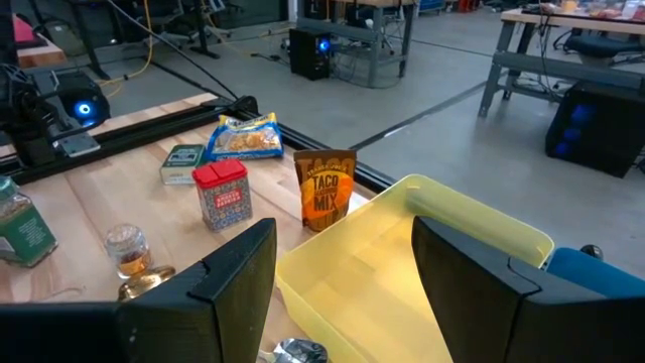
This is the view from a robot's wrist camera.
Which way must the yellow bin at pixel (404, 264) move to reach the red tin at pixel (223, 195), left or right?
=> left
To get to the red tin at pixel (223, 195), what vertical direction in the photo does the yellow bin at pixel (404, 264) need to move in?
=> up
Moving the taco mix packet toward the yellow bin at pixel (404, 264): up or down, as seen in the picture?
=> down
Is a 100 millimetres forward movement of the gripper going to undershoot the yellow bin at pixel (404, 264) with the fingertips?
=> yes
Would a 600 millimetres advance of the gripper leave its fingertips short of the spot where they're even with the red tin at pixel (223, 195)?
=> no
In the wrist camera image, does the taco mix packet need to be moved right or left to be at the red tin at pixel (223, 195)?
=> left
